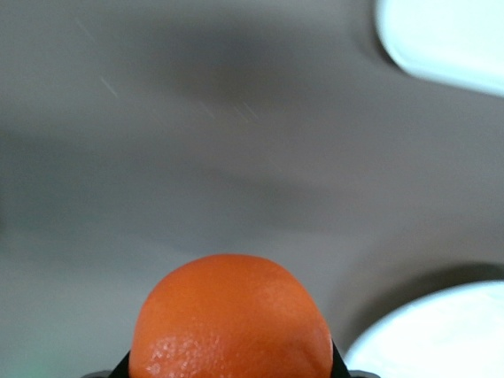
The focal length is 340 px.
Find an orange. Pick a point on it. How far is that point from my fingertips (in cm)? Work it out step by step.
Where the fingertips would meet: at (236, 346), depth ~ 16.4 cm
Orange: at (232, 345), depth ~ 10.3 cm
Forward = object depth - fingertip depth = 10.3 - 16.4 = -6.1 cm
Right of the fingertips ~ 0.3 cm
Down from the fingertips ~ -2.3 cm
Straight-line distance = sqrt(forward**2 + right**2 + down**2) = sqrt((-6.1)**2 + 0.3**2 + (-2.3)**2) = 6.5 cm
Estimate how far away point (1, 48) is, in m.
0.18
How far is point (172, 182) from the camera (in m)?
0.23
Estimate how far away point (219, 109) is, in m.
0.21
